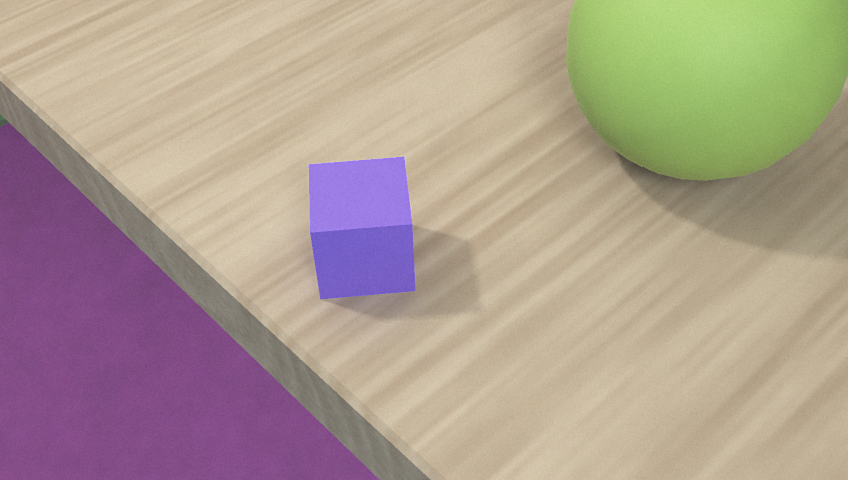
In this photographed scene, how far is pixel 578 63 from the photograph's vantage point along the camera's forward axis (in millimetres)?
286

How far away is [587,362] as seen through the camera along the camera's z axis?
0.262 metres

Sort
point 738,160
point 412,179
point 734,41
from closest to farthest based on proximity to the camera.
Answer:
point 734,41, point 738,160, point 412,179

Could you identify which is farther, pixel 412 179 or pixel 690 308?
pixel 412 179

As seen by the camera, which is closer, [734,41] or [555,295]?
[734,41]

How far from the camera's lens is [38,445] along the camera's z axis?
1.236 metres

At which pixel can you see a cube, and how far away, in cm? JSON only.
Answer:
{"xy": [361, 227], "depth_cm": 26.1}

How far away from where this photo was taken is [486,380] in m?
0.259

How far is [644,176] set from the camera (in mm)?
311

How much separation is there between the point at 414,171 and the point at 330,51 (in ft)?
0.235

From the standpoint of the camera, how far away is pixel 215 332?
4.436 feet

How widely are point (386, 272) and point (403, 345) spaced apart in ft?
0.068

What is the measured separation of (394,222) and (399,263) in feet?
0.049

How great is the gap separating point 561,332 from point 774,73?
87 millimetres

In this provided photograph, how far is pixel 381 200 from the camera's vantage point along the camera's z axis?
0.880ft

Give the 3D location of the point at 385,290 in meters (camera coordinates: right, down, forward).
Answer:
(-0.011, 0.014, 0.280)

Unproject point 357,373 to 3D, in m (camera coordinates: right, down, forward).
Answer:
(-0.017, 0.035, 0.262)

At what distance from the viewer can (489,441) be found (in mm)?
247
